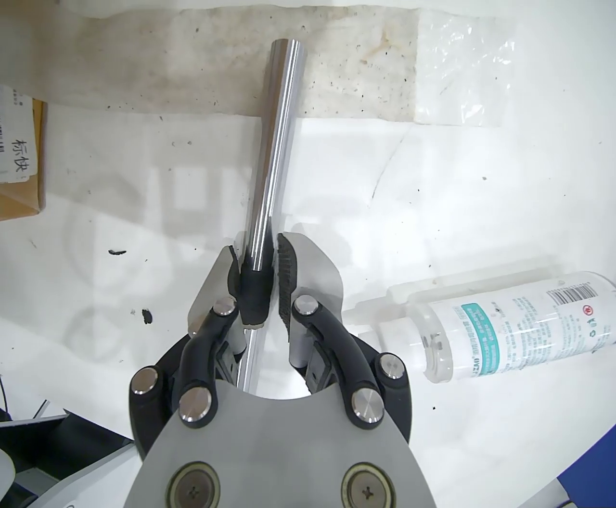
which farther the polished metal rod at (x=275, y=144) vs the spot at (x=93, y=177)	spot at (x=93, y=177)
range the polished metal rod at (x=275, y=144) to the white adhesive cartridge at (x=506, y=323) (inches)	5.2
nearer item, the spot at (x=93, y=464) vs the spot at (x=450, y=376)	spot at (x=450, y=376)
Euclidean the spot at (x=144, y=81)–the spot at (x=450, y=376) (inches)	8.1
